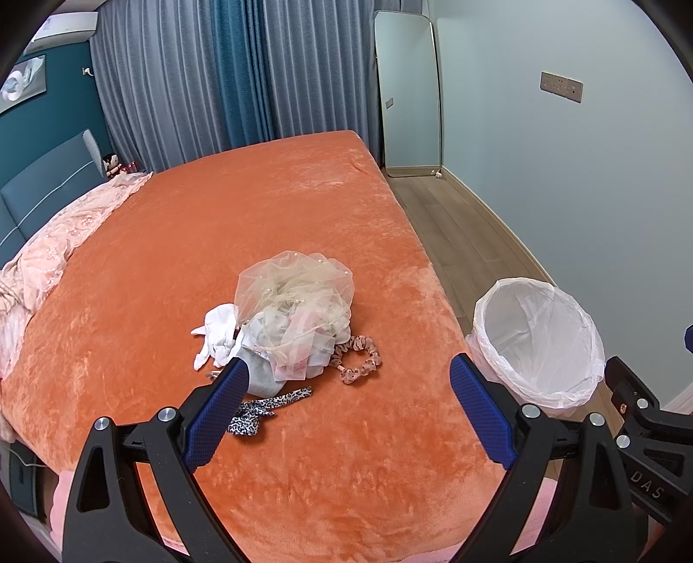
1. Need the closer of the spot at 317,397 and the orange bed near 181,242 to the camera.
The closer one is the spot at 317,397.
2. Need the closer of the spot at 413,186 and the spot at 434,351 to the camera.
The spot at 434,351 is closer.
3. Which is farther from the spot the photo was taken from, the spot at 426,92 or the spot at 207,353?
The spot at 426,92 sits farther back.
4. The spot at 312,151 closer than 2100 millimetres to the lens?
yes
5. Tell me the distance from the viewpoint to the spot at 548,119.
The camera is 759 millimetres from the spot at 548,119.
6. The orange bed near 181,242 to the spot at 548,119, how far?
1498 millimetres or so.
